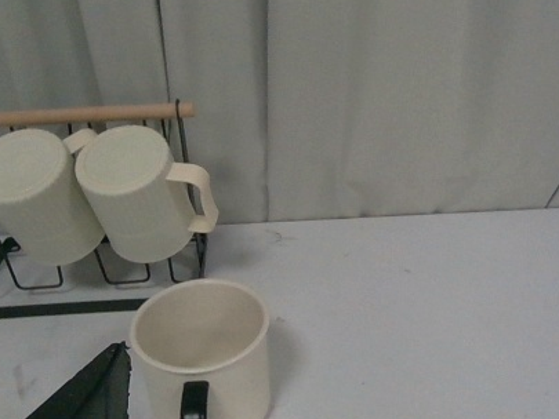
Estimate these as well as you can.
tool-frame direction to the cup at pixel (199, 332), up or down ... down
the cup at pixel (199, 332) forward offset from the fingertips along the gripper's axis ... 261 millimetres
